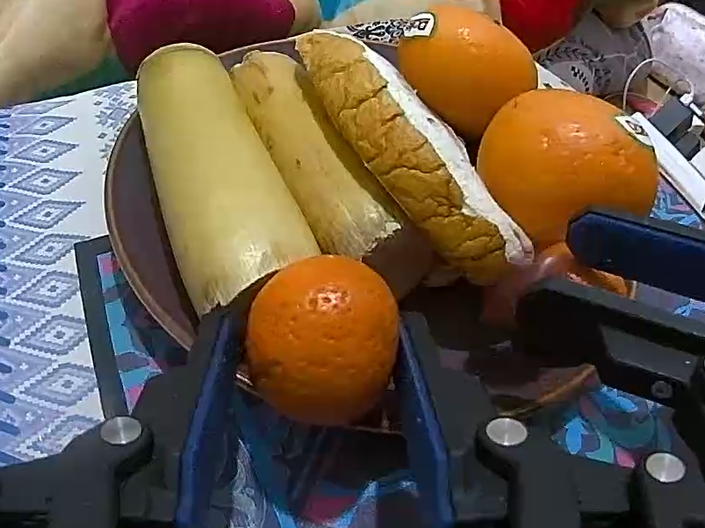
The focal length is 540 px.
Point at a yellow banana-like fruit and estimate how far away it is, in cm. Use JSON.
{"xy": [233, 223], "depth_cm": 13.0}
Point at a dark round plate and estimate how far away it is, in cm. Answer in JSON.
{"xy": [468, 341], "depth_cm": 15.7}
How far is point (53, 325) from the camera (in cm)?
15.0
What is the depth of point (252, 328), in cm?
10.8
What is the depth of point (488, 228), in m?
0.137
